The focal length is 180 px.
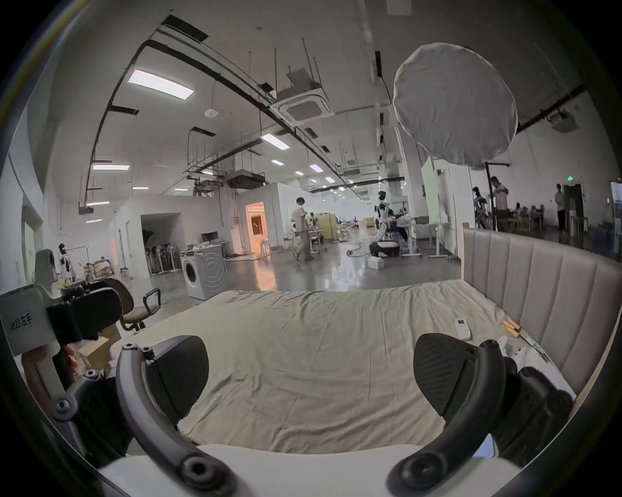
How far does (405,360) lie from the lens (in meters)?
0.489

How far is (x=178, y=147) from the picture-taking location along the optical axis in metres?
5.438

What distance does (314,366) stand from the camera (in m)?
0.553

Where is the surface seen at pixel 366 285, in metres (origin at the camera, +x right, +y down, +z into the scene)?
(0.809, 0.538, 2.546)

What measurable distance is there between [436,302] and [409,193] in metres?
5.435

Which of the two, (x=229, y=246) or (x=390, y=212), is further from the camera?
(x=229, y=246)

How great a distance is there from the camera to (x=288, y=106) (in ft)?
9.061

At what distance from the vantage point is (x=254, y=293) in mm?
1403

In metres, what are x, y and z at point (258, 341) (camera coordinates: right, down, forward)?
(-0.237, 0.416, 0.738)

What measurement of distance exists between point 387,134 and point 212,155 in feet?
24.289

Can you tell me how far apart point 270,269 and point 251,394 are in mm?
4363

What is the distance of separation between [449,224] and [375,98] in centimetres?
486.7

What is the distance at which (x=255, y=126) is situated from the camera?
5.641m

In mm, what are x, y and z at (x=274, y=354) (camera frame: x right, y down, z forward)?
(-143, 416, 641)

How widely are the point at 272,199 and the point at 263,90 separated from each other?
435.8 cm

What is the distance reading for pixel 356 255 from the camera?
477.1cm

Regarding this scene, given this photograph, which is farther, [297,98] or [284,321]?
[297,98]

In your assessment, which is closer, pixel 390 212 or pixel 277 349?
pixel 277 349

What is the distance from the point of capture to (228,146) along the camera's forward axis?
6.575m

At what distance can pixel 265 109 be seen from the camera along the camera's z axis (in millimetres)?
3046

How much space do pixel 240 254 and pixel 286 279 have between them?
499.9 cm

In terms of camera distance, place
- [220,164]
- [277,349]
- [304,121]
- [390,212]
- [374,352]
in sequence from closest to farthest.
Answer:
[374,352]
[277,349]
[304,121]
[390,212]
[220,164]

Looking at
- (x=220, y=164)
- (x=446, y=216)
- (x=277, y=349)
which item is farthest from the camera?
(x=220, y=164)
